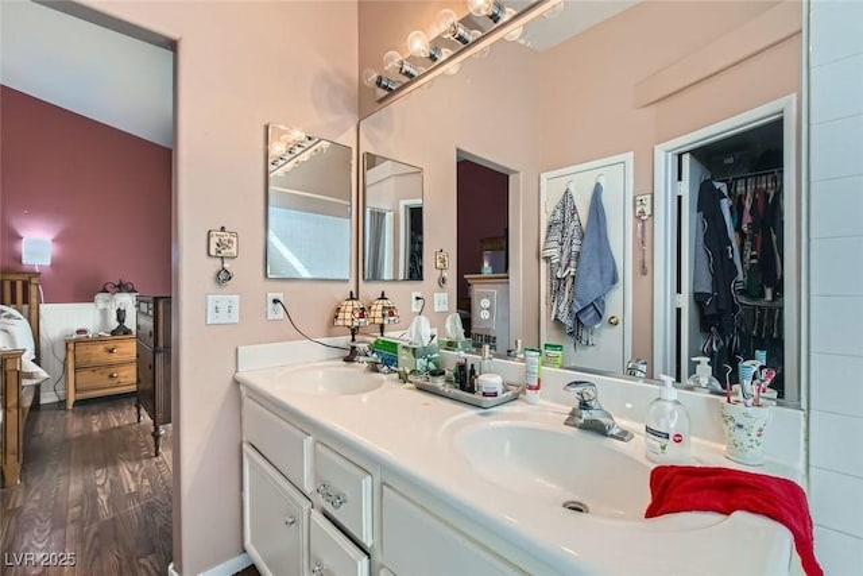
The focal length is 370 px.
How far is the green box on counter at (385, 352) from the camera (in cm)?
150.9
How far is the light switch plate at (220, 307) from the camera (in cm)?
142.3
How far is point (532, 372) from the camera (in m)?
1.069
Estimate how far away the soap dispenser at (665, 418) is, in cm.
73.9
